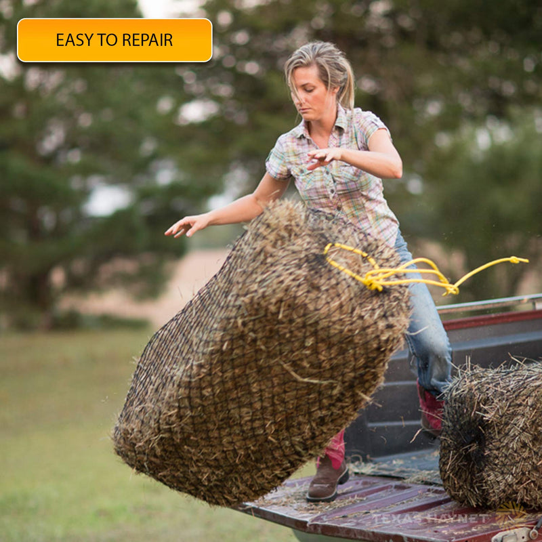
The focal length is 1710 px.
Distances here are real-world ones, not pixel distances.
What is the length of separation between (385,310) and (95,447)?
14.6 metres

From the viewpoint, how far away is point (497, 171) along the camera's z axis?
2427 centimetres

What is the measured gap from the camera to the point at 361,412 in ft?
25.3

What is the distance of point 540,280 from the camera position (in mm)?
17000

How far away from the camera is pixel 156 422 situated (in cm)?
538

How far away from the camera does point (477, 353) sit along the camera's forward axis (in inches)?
311

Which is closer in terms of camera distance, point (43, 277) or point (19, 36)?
point (19, 36)

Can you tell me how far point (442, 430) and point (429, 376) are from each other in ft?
1.10

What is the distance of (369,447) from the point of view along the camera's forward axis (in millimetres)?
7746

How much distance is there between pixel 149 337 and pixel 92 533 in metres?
5.53

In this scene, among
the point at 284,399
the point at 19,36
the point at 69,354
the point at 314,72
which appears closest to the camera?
the point at 284,399

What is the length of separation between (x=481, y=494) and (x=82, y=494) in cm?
892

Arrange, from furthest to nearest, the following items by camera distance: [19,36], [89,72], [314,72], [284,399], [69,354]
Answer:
[89,72] → [69,354] → [19,36] → [314,72] → [284,399]

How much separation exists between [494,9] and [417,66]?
172 cm

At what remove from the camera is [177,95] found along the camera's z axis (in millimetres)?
29797

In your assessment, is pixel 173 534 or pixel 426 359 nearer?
pixel 426 359

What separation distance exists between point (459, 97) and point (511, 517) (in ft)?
74.9

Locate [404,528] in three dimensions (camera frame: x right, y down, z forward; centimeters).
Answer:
(43, 83, 553)

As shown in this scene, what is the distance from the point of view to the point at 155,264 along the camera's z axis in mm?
42812

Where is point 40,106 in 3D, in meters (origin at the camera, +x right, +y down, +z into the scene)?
(-5.27, -3.75, 39.09)

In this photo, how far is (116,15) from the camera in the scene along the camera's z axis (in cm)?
3628

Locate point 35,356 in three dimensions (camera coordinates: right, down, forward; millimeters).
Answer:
(-4665, 1685, 33906)

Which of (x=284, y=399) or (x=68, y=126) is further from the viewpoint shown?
(x=68, y=126)
